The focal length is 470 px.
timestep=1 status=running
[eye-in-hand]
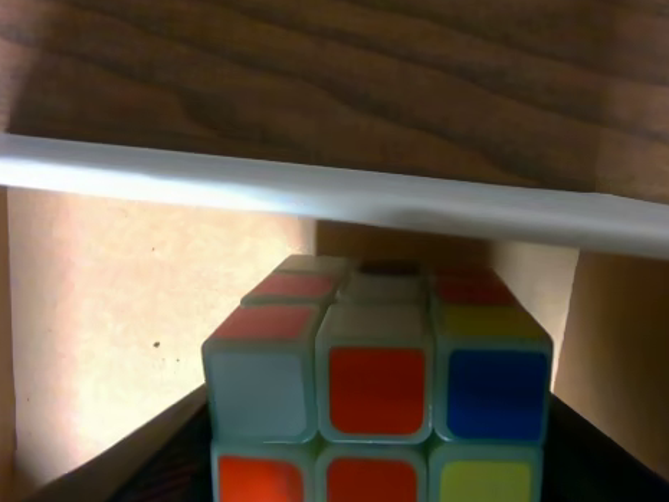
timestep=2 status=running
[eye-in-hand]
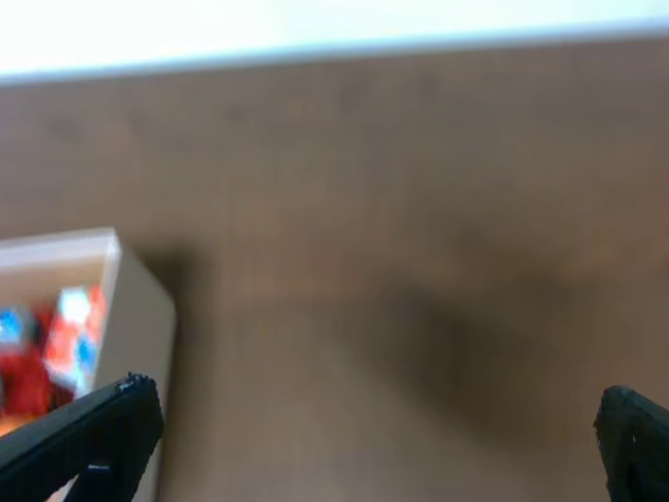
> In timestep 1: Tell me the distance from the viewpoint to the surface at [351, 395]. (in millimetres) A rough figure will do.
around 73 mm
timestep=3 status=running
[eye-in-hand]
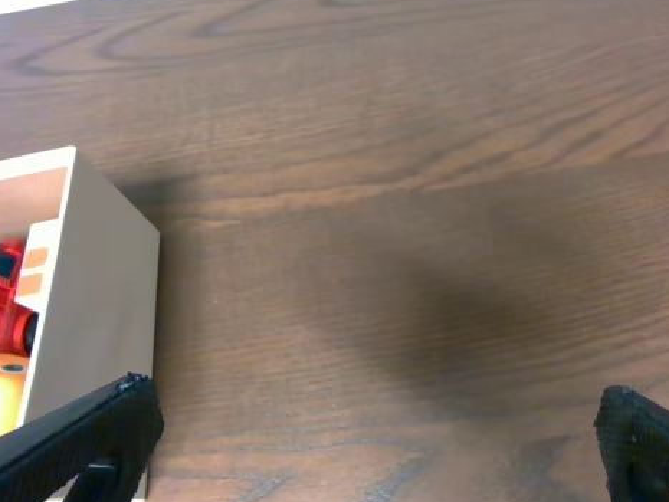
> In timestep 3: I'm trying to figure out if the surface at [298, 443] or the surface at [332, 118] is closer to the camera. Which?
the surface at [298, 443]
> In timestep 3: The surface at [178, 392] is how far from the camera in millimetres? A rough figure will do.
around 307 mm
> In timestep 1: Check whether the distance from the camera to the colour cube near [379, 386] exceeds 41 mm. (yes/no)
yes
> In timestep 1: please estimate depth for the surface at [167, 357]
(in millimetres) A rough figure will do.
around 159 mm
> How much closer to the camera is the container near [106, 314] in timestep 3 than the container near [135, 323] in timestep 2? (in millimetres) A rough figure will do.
46 mm
